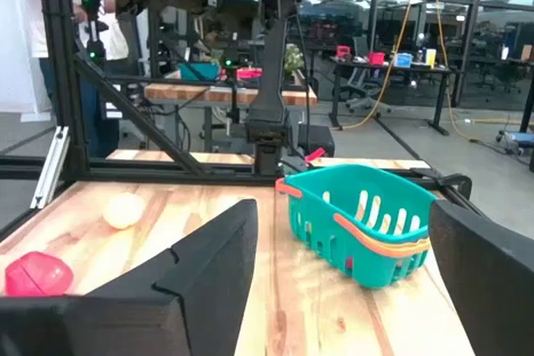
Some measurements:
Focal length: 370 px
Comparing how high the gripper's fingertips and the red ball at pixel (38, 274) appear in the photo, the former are higher.
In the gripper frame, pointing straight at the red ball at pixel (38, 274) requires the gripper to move down.
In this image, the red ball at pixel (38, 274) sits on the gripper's left.
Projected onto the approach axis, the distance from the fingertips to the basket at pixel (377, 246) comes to 26.1 centimetres.
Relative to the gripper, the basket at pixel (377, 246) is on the right.
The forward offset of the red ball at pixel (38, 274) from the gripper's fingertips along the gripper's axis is 21.6 centimetres.
